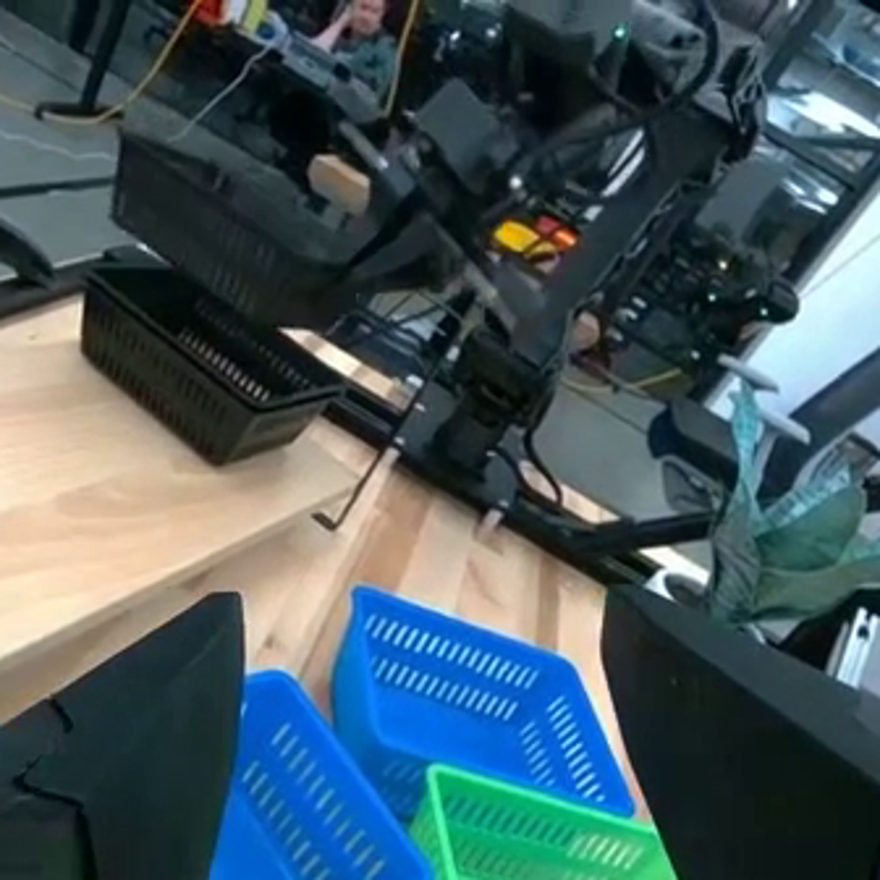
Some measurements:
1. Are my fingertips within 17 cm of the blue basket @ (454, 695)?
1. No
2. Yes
1. No
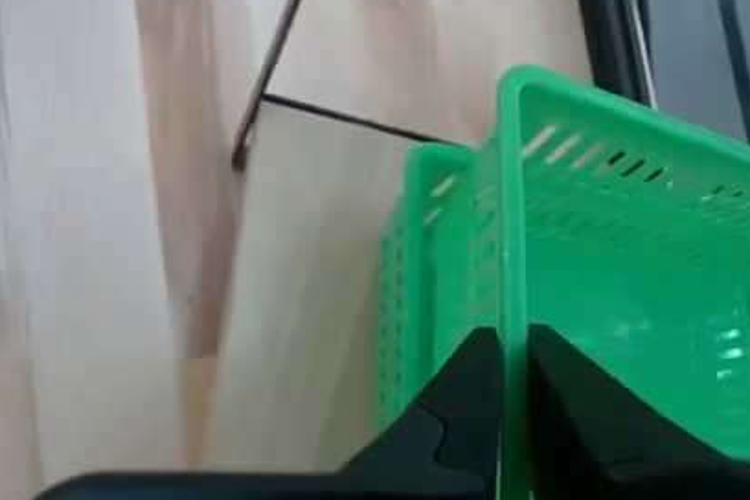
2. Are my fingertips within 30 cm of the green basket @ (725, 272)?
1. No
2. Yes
2. Yes
